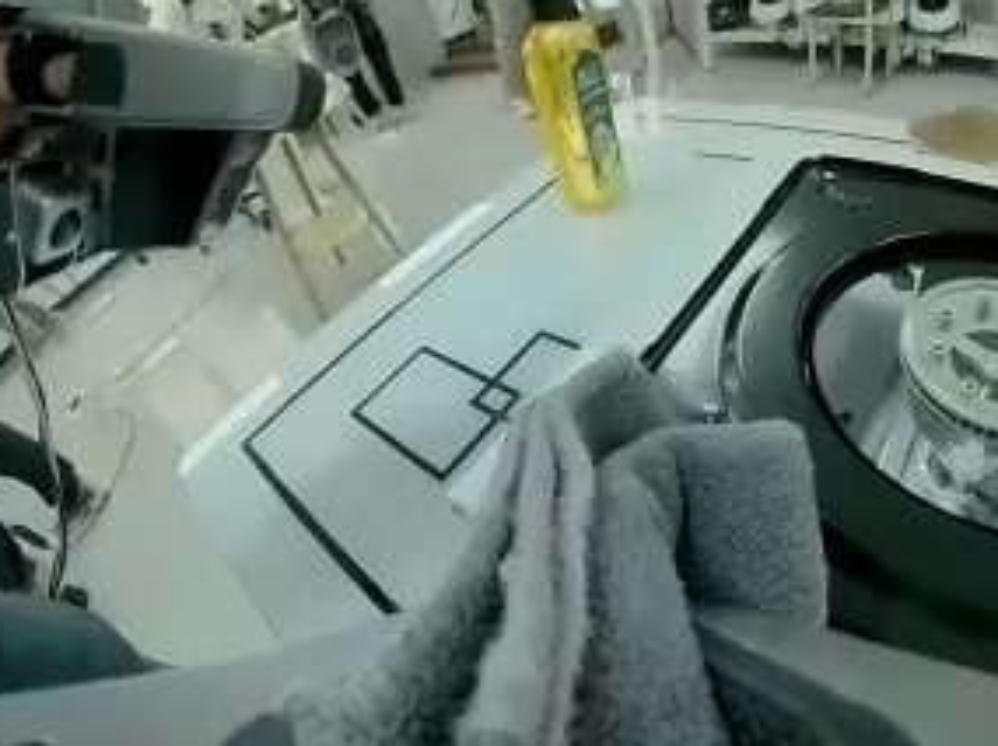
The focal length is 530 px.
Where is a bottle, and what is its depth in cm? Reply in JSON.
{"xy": [569, 78], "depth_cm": 36.1}
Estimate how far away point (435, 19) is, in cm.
457.3
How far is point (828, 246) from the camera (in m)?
0.206
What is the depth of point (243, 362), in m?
2.070
